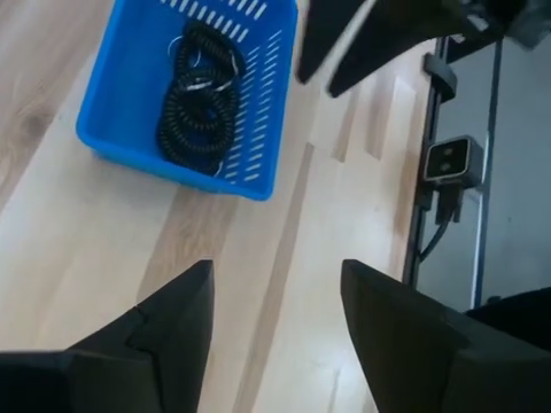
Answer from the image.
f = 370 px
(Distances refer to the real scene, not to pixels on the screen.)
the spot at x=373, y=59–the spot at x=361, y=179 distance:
15.4 centimeters
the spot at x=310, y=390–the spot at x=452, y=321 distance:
25.0 centimeters
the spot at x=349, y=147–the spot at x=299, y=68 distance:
14.8 centimeters
